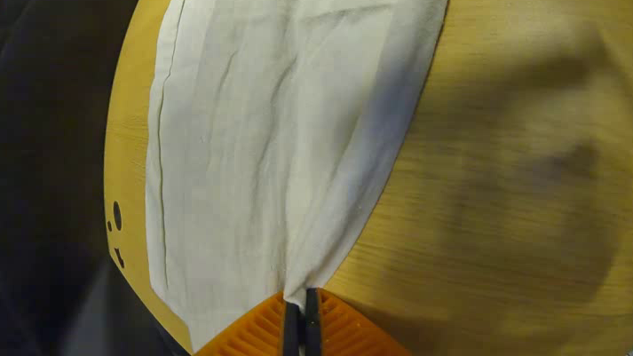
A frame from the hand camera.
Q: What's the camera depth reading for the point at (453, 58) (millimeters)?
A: 96 mm
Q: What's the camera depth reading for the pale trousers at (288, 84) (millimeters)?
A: 147 mm
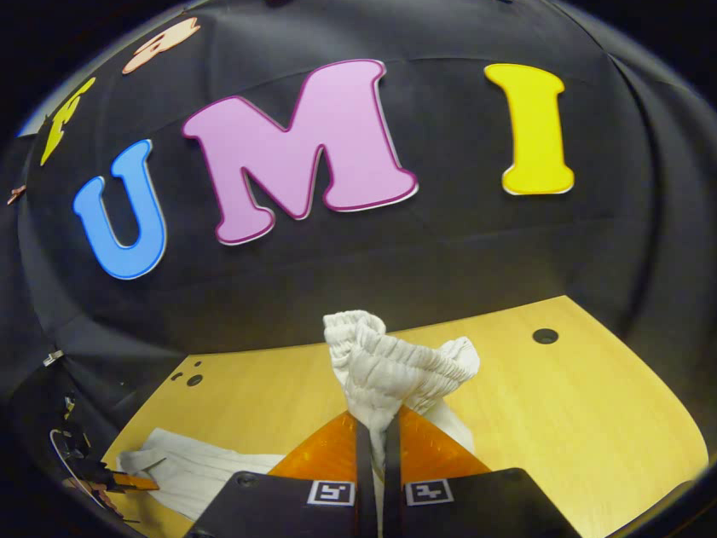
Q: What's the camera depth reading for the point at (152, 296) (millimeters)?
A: 541 mm
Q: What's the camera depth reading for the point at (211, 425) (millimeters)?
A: 410 mm
